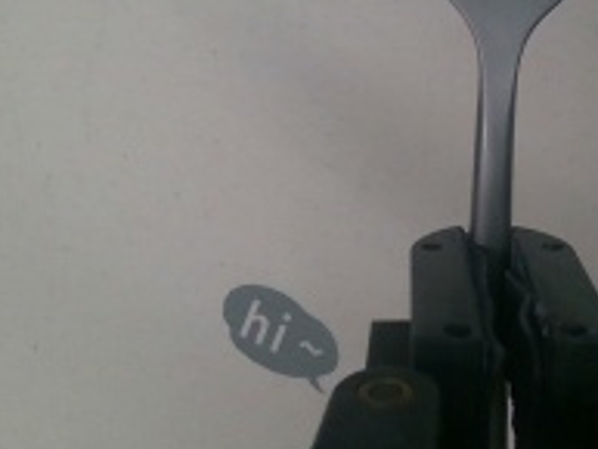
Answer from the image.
What's the camera depth reading for the spot at (317,391)?
169 mm
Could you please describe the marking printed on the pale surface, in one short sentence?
It is a grey speech bubble with "hi ~" written in light letters.
How far does the spot @ (88,103) sit from the spot @ (503,57)?
130 mm
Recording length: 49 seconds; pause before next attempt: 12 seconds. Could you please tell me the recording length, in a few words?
49 seconds
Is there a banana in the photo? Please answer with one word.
No
Which would the camera see as farther away: the spot @ (88,103) or the spot at (556,44)?
The spot @ (88,103)
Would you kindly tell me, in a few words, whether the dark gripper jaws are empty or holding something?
Holding something
Distance of the spot @ (503,57) from the lens?
92 mm
